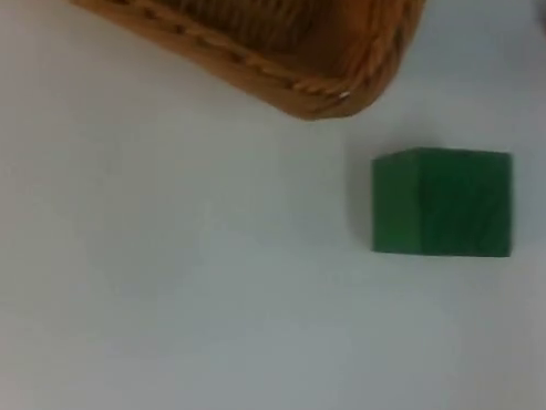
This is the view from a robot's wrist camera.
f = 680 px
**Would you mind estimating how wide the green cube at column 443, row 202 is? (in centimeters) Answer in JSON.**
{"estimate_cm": 6.7}

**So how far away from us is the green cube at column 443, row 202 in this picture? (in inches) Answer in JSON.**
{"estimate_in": 12.0}

